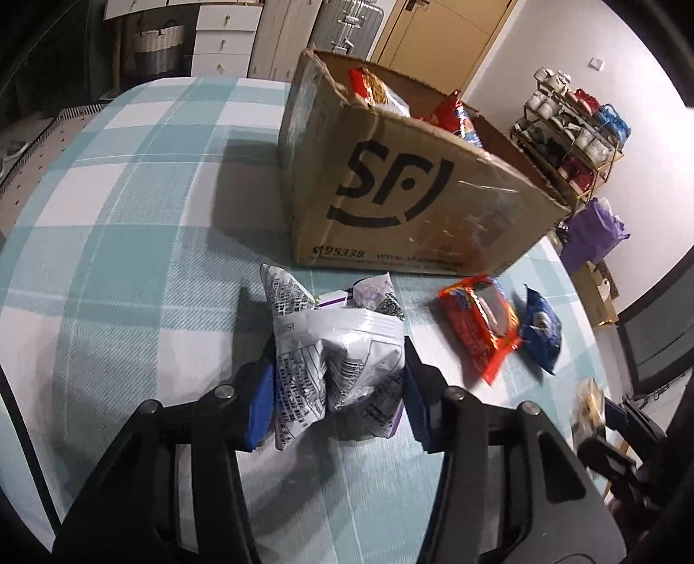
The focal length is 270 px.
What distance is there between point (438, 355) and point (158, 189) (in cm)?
23.8

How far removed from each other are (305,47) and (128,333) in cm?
161.6

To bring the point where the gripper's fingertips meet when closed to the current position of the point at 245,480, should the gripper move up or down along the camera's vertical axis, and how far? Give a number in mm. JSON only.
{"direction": "down", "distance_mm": 63}

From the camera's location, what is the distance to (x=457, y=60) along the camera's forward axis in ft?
5.222

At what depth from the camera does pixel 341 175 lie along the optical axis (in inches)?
4.30

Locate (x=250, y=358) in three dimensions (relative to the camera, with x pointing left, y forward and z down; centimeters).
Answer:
(4.6, 12.7, 4.4)

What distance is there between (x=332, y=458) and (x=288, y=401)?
0.051 m

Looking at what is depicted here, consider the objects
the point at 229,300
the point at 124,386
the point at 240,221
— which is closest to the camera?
the point at 124,386

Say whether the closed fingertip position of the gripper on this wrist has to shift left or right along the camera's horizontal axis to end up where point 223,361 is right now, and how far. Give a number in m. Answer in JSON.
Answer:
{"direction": "left", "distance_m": 0.059}

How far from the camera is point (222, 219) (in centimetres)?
17.0

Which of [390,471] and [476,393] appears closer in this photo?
[390,471]

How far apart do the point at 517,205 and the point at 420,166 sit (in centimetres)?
8.0

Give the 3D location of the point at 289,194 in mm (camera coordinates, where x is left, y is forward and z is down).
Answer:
(34, 172, -52)

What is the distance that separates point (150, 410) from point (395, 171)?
0.438 feet

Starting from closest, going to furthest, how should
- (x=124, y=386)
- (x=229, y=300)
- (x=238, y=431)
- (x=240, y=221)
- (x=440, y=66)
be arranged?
1. (x=238, y=431)
2. (x=124, y=386)
3. (x=229, y=300)
4. (x=240, y=221)
5. (x=440, y=66)

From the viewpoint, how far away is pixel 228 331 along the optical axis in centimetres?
13.1

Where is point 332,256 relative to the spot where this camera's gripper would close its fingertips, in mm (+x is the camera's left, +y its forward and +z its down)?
(4, 26, -44)

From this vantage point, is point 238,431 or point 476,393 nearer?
point 238,431

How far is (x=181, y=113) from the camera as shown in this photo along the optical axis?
0.765ft

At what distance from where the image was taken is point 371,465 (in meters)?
0.112

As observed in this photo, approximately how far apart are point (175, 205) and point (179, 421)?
0.154 m

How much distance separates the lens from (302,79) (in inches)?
5.81

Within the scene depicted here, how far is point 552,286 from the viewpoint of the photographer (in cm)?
27.6

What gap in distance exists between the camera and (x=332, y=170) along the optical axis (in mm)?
107

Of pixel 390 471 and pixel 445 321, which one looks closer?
pixel 390 471

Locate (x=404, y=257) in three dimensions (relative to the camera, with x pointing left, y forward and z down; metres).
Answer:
(-0.041, 0.168, -0.009)

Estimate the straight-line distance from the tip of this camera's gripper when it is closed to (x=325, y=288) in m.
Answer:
0.044
